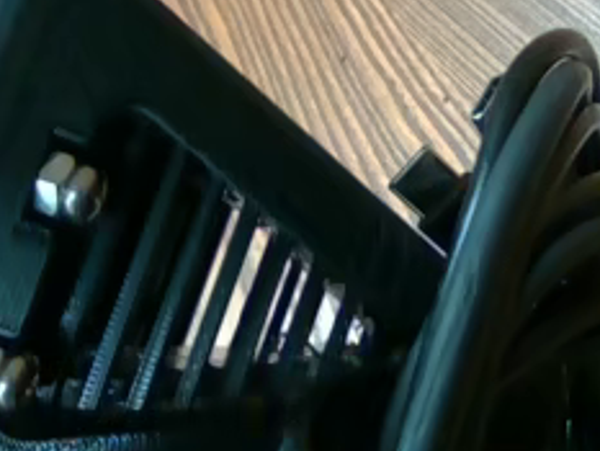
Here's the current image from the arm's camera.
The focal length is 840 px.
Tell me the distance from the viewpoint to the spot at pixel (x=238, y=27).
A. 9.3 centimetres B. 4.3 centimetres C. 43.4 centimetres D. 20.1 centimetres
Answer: C.
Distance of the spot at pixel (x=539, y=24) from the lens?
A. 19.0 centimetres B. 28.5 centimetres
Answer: B.
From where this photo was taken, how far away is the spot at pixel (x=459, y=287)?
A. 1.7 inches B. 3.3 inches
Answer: B.
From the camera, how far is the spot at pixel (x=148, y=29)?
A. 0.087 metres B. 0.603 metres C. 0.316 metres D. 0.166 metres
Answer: A.
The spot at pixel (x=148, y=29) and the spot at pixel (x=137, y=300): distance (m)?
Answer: 0.028 metres.
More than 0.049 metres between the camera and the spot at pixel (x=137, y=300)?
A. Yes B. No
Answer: A.
